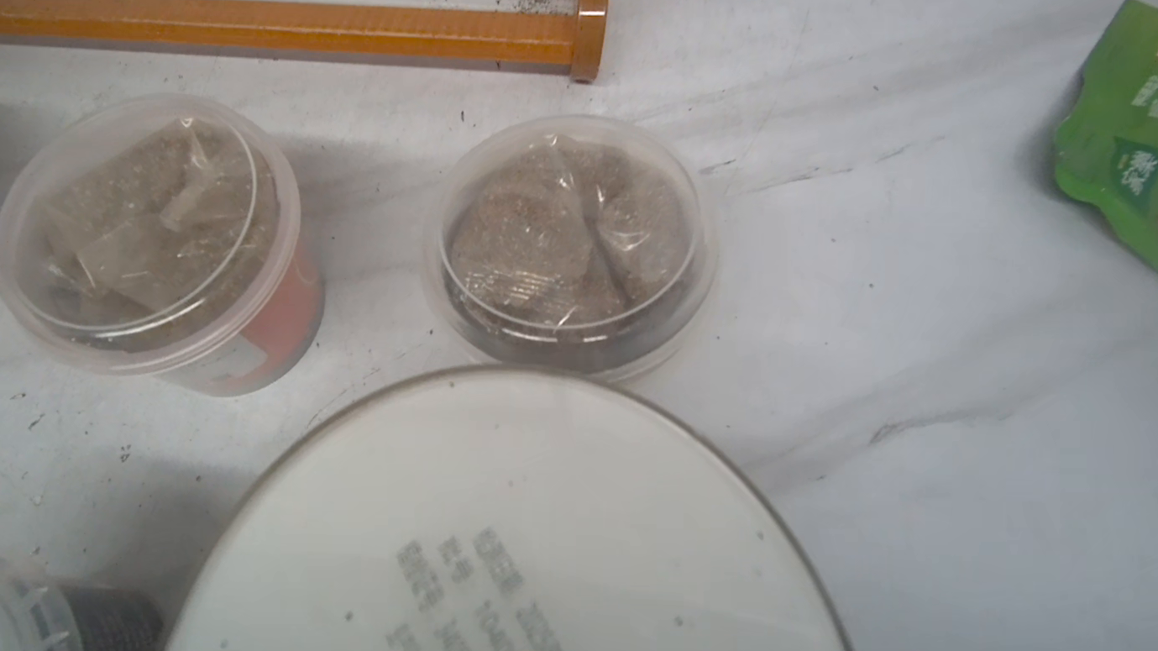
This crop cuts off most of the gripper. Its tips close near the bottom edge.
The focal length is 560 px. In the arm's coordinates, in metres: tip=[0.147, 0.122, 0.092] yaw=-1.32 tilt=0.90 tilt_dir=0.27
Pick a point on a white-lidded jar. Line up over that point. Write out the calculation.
White-lidded jar: pixel (155, 270)
Spot straight below the gripper: (511, 611)
Gap right in the picture ≈ -0.096 m
Gap up in the picture ≈ 0.078 m
Picture right, in the arm's axes = (cos(yaw), sin(yaw)) = (cos(-1.32), sin(-1.32)) = (0.248, -0.969)
Picture up, in the arm's axes = (-sin(yaw), cos(yaw)) = (0.969, 0.248)
Move = gap right · picture right + gap up · picture up = -0.096 · (0.248, -0.969) + 0.078 · (0.969, 0.248) = (0.052, 0.112) m
Target = tip + move = (0.147, 0.122) + (0.052, 0.112) = (0.199, 0.234) m
Length of the move = √(0.052² + 0.112²) = 0.123 m
Lined up already (within 0.02 m)? 0.123 ≥ 0.02, so no
